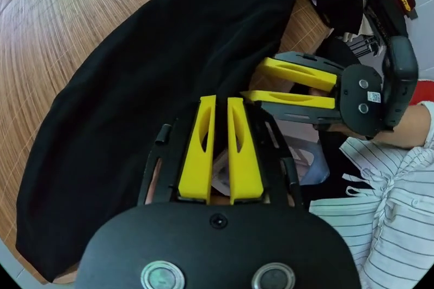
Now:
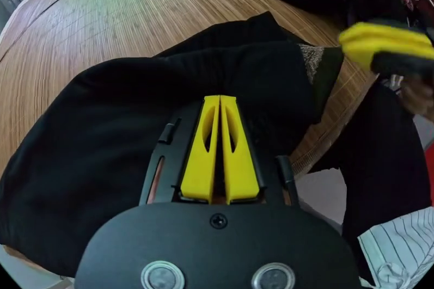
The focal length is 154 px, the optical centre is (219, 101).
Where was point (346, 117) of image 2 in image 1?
[310, 53]
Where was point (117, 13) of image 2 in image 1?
out of view
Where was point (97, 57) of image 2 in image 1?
[123, 13]
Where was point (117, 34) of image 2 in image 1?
out of view
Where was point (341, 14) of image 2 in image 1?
out of view
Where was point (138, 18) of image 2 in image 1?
out of view
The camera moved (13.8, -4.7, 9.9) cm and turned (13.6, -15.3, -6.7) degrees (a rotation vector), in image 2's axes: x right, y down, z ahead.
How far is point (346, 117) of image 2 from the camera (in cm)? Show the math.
Same point in image 1: (310, 53)
Lens distortion: too large to triangulate
Estimated depth ≈ 23.6 cm
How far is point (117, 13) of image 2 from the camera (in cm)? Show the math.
Same point in image 1: out of view, so can't triangulate
Estimated depth ≈ 29.2 cm
